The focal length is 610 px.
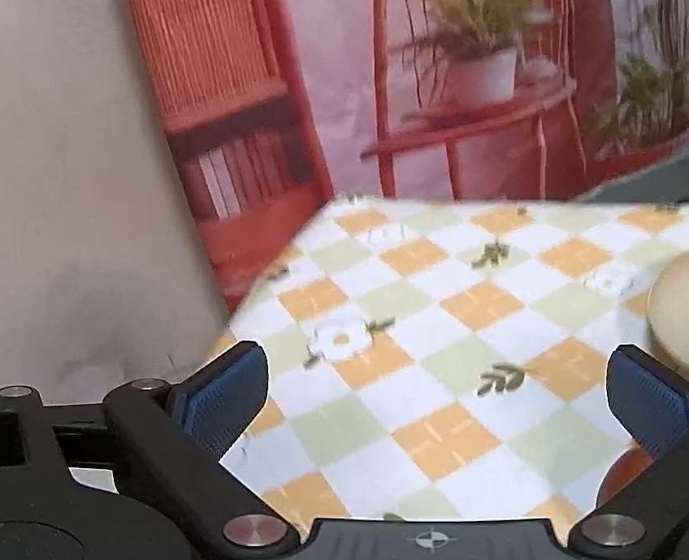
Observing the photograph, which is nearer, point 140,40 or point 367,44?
point 140,40

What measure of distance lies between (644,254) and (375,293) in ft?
0.847

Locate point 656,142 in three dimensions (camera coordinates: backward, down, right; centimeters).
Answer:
(-121.8, -30.1, 70.1)

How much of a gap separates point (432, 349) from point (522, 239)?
17.9 cm

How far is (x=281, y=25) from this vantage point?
2.663ft

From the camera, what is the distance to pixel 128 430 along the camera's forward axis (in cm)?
8.9

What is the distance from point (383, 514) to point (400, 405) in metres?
0.099

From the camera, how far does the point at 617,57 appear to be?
107.4 cm

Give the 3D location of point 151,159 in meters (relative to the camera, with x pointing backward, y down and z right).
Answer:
(-1.120, -0.221, -0.377)

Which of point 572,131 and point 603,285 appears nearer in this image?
point 603,285

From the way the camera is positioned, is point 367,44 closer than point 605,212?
No

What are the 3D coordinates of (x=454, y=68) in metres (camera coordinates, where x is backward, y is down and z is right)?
(-0.954, -0.349, 0.178)

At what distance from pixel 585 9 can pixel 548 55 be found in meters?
0.127

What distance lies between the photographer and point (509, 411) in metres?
0.413

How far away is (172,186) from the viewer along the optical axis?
45.55 inches

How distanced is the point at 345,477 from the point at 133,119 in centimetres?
89.4

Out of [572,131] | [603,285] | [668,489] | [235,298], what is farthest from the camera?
[572,131]

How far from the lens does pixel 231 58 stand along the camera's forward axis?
2.642 feet

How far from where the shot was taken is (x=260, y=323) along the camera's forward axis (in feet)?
1.859

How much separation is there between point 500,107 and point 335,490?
0.823 meters

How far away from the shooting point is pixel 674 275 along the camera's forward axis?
0.452 m

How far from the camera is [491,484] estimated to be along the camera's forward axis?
0.366 meters

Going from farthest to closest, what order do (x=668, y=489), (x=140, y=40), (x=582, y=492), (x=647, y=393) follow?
1. (x=140, y=40)
2. (x=582, y=492)
3. (x=647, y=393)
4. (x=668, y=489)
